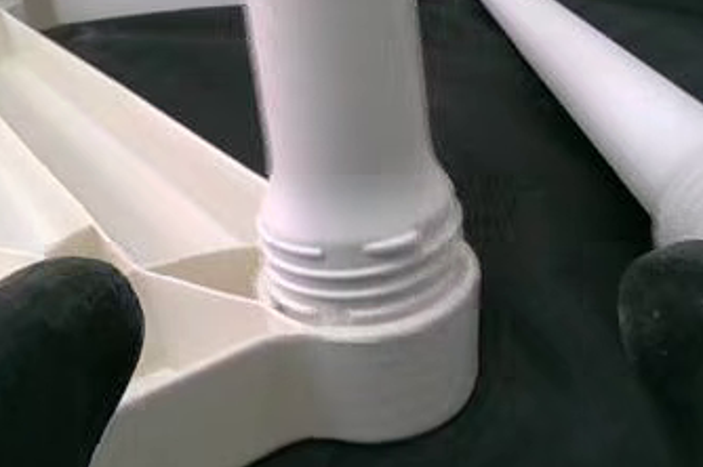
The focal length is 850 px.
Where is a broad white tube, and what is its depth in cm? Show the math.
Pixel: (363, 245)
Edges: (249, 17), (413, 0)
Apparent span = √((413 − 249)² + (17 − 0)²) = 165 px
Actual span ≈ 3.7 cm
Depth = focal length × actual span / apparent span = 850 × 3.7 / 165 = 19.1 cm
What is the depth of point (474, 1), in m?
0.51
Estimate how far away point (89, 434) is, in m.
0.09
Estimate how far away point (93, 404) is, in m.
0.09
